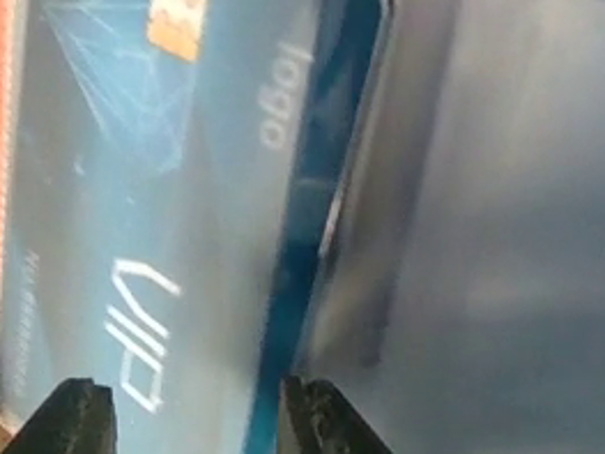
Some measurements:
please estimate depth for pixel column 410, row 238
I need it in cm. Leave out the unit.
9.3
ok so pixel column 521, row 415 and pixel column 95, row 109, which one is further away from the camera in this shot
pixel column 95, row 109
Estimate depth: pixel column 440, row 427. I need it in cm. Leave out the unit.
9.5
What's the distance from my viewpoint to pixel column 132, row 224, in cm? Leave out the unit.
11.3
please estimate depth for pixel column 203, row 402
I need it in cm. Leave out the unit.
11.3
